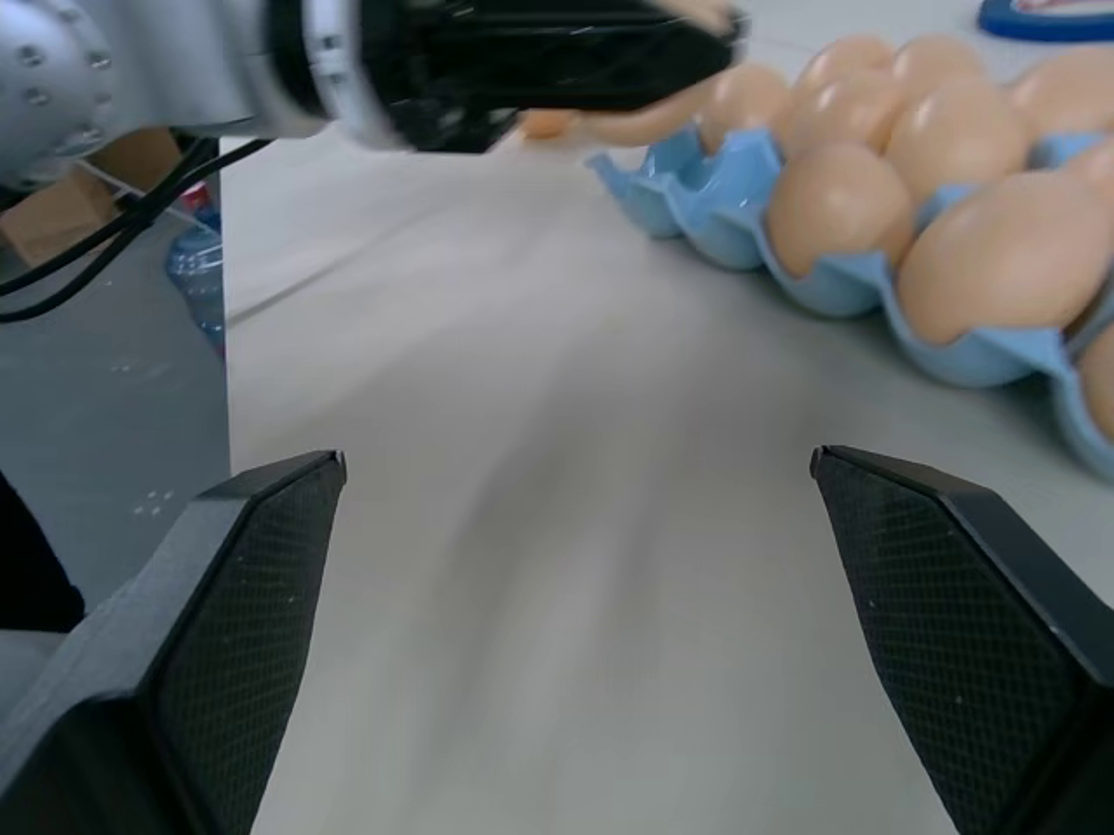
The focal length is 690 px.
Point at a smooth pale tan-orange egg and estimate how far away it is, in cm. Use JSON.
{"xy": [841, 200], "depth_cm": 19.4}
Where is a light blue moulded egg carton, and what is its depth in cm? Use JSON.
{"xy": [690, 195], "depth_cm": 24.9}
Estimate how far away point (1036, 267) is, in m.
0.159
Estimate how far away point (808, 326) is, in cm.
22.8
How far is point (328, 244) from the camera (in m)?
0.344
